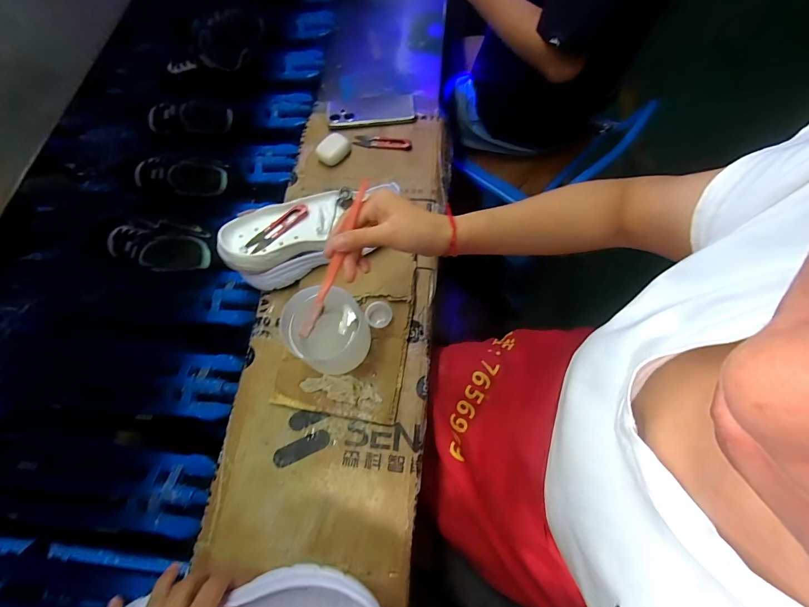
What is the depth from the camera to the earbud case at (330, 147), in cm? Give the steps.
Edge pixels: (318, 160), (347, 138)
Real size parallel to the image plane ≈ 6.3 cm
Apparent size = √((347 − 318)² + (160 − 138)²) = 36 px
Focal length ≈ 360 px
Distance = focal length × real size ÷ apparent size = 360 × 6.3 ÷ 36 = 63.0 cm
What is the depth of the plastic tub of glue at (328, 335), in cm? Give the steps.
Edge pixels: (279, 330), (370, 330)
Real size parallel to the image plane ≈ 11.4 cm
Apparent size = 370 − 279 = 91 px
Distance = focal length × real size ÷ apparent size = 360 × 11.4 ÷ 91 = 45.1 cm
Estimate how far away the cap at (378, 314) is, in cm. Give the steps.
Edge pixels: (364, 314), (393, 314)
Real size parallel to the image plane ≈ 3.9 cm
Apparent size = 393 − 364 = 29 px
Distance = focal length × real size ÷ apparent size = 360 × 3.9 ÷ 29 = 48.4 cm
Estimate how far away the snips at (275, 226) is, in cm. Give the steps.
Edge pixels: (247, 251), (307, 206)
Real size parallel to the image plane ≈ 10.3 cm
Apparent size = √((307 − 247)² + (251 − 206)²) = 75 px
Distance = focal length × real size ÷ apparent size = 360 × 10.3 ÷ 75 = 49.4 cm
